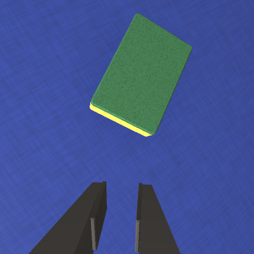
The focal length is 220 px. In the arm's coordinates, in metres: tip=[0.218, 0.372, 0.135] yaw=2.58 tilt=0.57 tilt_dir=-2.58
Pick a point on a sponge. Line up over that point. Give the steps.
Sponge: pixel (141, 77)
Going straight down, the gripper lands at: (105, 179)
Gap right in the image ≈ 0.021 m
Gap up in the image ≈ 0.088 m
Image right, in the arm's axes = (cos(yaw), sin(yaw)) = (cos(2.58), sin(2.58)) = (-0.846, 0.533)
Image up, in the arm's axes = (-sin(yaw), cos(yaw)) = (-0.533, -0.846)
Move = gap right · image right + gap up · image up = 0.021 · (-0.846, 0.533) + 0.088 · (-0.533, -0.846) = (-0.065, -0.063) m
Target = tip + move = (0.218, 0.372) + (-0.065, -0.063) = (0.153, 0.309) m
Length of the move = √((-0.065)² + (-0.063)²) = 0.091 m
Already lined up (within 0.02 m)? 0.091 ≥ 0.02, so no
